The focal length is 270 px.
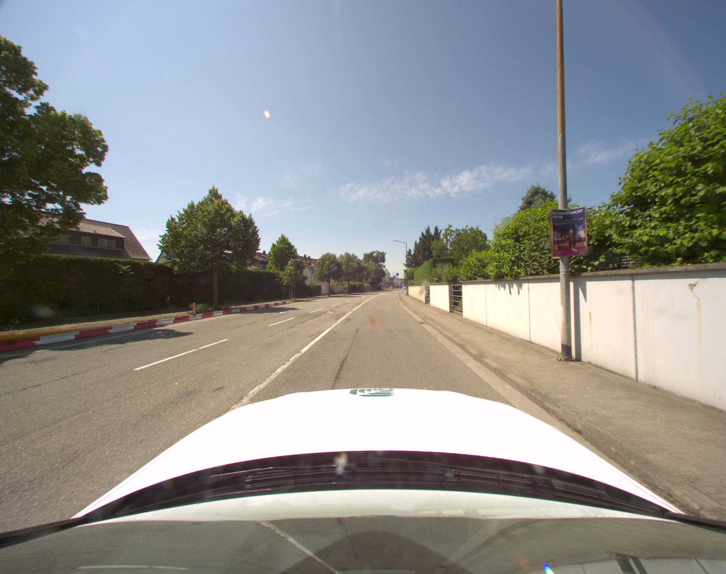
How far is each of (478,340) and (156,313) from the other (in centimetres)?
2194

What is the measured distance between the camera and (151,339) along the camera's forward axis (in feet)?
27.7

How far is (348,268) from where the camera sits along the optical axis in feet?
180

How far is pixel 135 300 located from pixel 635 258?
24733 mm

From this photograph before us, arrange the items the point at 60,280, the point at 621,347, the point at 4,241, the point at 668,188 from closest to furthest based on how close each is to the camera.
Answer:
the point at 668,188 → the point at 621,347 → the point at 4,241 → the point at 60,280

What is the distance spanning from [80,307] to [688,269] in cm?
2395

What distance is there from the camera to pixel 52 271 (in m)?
14.4

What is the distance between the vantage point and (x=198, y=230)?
18.3 meters

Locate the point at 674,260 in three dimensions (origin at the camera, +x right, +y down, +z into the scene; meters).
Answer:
(3.91, -0.31, 3.46)

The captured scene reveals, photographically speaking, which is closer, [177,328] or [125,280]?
[177,328]

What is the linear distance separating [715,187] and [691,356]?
1878mm

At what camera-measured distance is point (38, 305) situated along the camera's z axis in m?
14.0

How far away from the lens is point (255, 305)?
25448mm

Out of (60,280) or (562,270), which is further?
(60,280)

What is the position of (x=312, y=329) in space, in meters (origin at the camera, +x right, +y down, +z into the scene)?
(-2.04, 1.58, 9.91)

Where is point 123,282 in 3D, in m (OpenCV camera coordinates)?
(-15.86, -0.17, 17.59)

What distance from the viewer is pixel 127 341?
8252mm

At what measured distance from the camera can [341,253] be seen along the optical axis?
187ft

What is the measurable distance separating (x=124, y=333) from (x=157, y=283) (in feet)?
40.6

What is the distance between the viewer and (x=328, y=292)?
179 ft

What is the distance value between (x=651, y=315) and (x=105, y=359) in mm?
10061

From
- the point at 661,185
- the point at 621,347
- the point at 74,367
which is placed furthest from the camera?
the point at 74,367

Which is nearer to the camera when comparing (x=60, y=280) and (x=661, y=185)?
(x=661, y=185)
